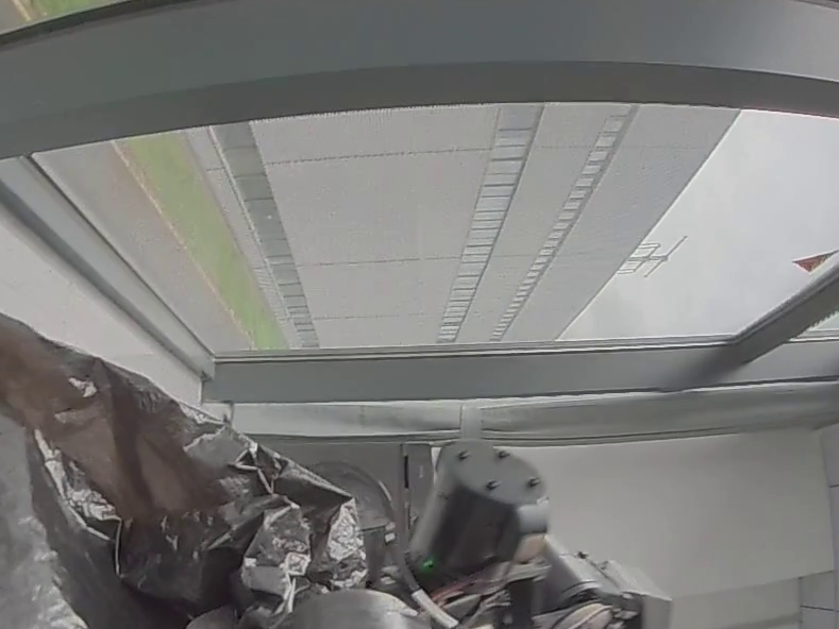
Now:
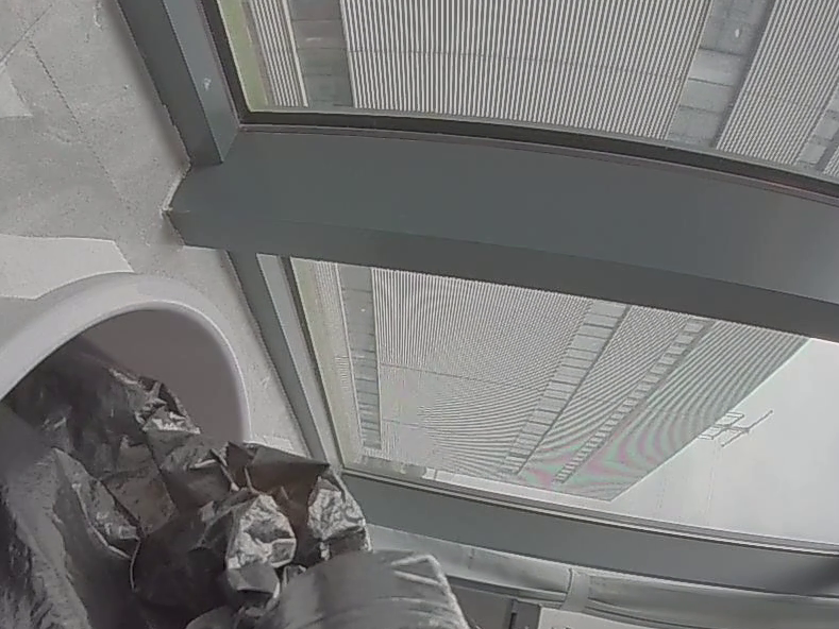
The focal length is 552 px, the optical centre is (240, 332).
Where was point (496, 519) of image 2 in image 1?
[369, 373]
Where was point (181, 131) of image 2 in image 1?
out of view
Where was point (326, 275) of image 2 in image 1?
[83, 174]
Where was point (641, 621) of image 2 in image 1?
[539, 441]
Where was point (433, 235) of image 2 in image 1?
[68, 108]
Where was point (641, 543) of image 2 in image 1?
[514, 368]
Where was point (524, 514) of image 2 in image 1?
[395, 363]
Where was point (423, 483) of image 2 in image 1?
[310, 356]
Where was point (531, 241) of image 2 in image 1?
[146, 88]
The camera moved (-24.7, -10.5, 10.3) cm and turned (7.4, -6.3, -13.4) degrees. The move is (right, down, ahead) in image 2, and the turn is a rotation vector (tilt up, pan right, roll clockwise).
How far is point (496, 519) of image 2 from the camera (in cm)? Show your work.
Match in image 1: (369, 373)
Lens distortion: too large to triangulate
Depth ≈ 154.3 cm
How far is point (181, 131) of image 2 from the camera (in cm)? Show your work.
Match in image 1: out of view, so can't triangulate
Depth ≈ 55.9 cm
